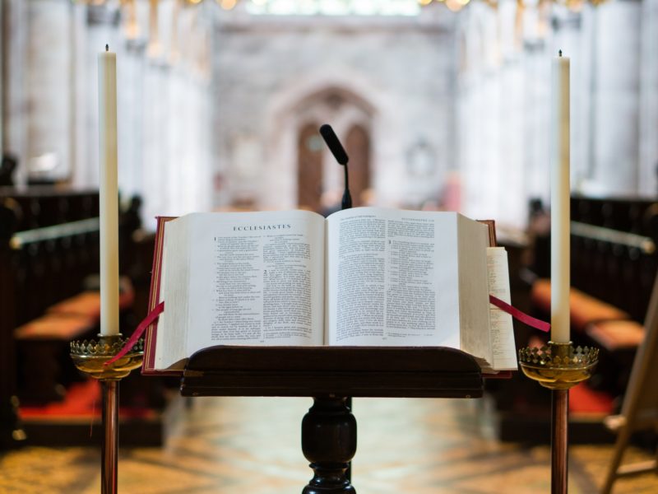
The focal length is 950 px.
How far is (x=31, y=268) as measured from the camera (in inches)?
250

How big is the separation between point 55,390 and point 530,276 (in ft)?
10.00

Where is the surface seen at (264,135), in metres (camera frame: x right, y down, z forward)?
(-1.64, -2.82, 24.02)

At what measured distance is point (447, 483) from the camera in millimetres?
4566

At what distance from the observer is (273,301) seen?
1.79 meters

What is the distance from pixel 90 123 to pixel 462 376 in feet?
41.5

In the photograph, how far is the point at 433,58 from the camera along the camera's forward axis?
23922 millimetres

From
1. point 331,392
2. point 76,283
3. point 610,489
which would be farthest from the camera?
point 76,283

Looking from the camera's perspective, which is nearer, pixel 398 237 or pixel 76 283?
pixel 398 237

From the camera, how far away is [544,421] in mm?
5449

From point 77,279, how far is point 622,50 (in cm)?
762

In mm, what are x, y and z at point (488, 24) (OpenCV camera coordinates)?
(3291, -4577, 19500)

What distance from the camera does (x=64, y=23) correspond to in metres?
12.0

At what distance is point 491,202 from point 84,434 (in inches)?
598

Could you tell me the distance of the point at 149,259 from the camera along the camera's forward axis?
5641mm

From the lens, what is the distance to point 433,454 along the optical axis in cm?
516

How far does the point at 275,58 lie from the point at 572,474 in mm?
20320

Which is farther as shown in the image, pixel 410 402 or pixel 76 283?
pixel 76 283

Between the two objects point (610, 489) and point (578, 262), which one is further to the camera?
point (578, 262)

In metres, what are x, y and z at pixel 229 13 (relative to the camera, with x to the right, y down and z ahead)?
(-2.50, -5.84, 23.72)

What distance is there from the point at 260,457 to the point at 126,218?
3255mm

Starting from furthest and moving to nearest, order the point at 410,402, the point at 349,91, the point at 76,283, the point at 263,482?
1. the point at 349,91
2. the point at 76,283
3. the point at 410,402
4. the point at 263,482

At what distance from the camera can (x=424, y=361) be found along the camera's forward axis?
1.71 meters
